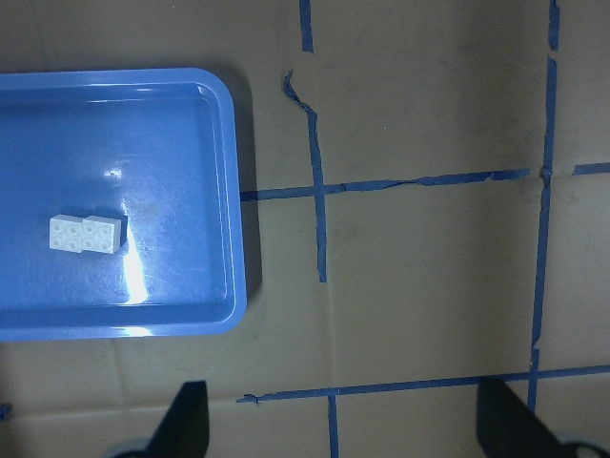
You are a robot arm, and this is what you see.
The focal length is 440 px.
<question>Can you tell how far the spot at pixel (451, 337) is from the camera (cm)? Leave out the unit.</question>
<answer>50.1</answer>
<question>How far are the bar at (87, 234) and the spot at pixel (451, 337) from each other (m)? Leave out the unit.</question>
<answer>0.407</answer>
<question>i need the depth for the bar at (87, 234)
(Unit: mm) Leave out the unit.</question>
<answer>443</answer>
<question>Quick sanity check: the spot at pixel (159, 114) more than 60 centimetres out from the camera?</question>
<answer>No</answer>
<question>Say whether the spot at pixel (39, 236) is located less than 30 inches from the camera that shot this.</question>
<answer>Yes</answer>
